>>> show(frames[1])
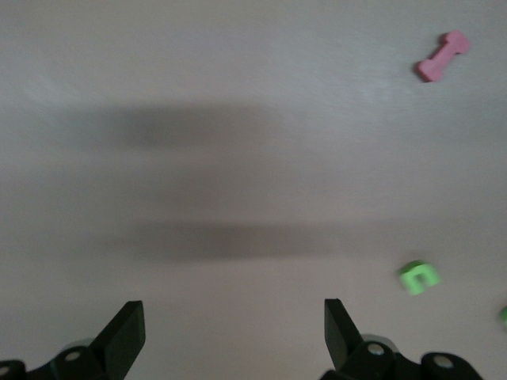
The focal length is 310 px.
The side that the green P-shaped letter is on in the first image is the right.
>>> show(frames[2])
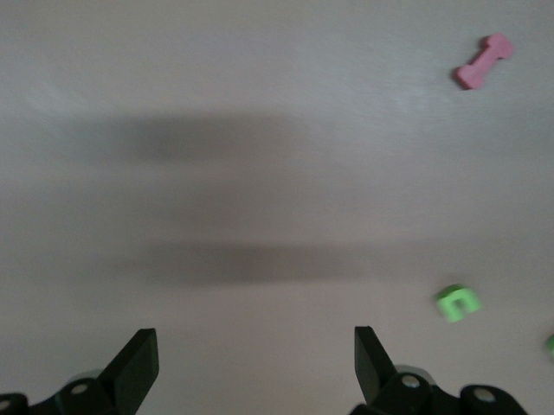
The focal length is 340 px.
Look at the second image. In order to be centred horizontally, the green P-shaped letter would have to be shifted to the left.
